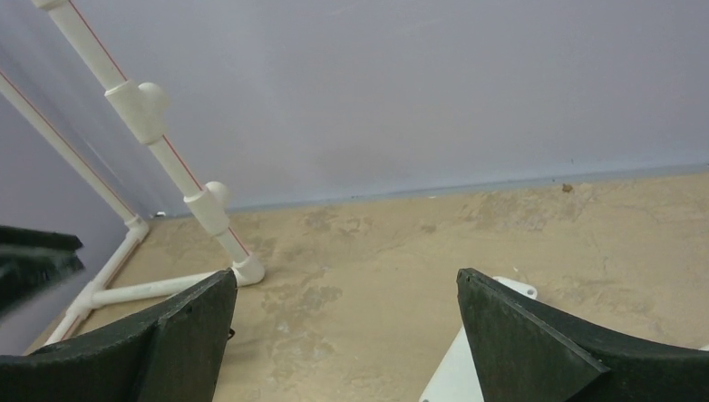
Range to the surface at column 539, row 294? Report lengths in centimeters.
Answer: about 41.7 centimeters
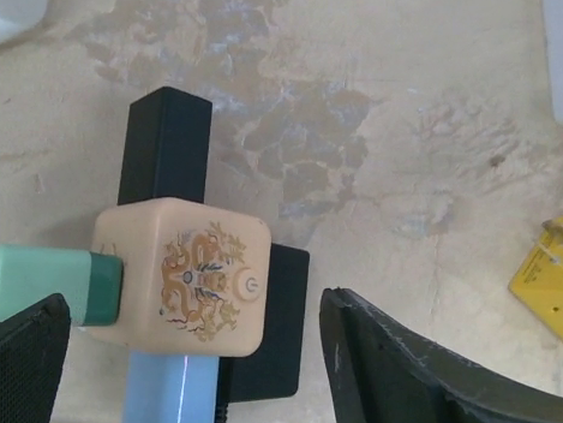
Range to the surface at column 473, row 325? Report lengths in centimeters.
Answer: about 31.6 centimeters
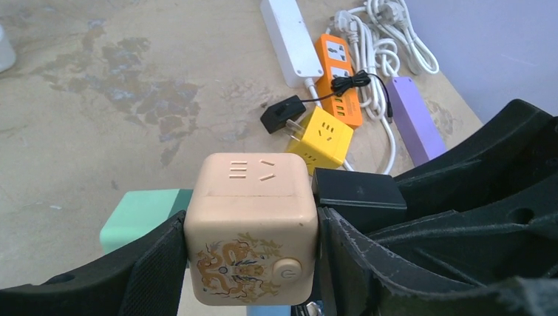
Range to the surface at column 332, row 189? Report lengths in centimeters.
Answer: about 15.6 centimeters
